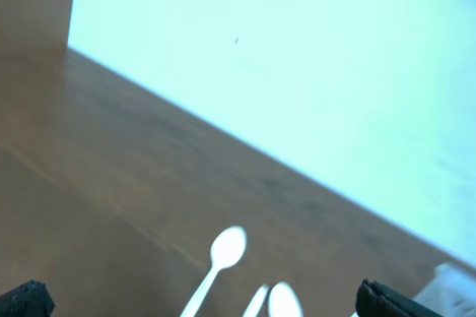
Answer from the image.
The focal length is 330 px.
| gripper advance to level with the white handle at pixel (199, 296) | 19.4 centimetres |
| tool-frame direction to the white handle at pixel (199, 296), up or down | down |
